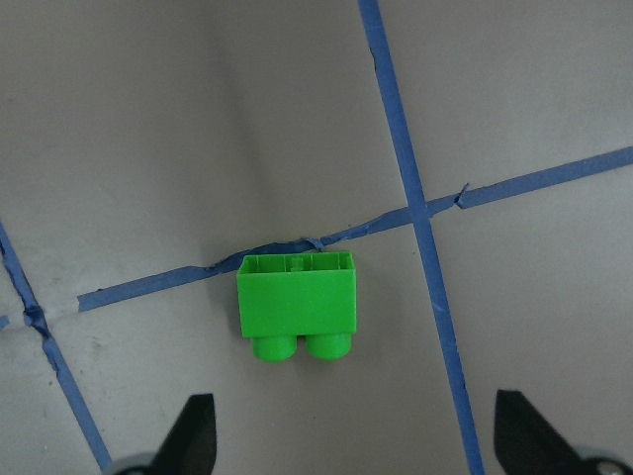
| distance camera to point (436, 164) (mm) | 258 |
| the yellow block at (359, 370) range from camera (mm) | Yellow block not found. |
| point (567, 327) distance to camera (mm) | 284 |
